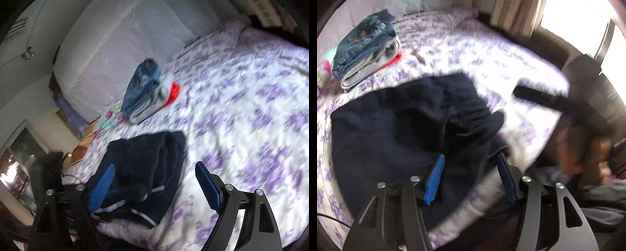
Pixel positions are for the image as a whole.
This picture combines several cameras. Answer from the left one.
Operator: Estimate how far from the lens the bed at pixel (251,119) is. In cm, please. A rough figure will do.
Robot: 14 cm.
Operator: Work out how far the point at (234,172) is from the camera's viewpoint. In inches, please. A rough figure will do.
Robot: 5 in.
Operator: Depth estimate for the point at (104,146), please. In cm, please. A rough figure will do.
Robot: 58 cm.
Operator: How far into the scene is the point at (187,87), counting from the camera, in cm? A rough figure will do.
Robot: 45 cm.
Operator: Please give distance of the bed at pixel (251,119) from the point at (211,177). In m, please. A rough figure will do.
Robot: 0.14 m.
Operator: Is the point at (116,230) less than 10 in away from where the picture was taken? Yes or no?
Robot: Yes.
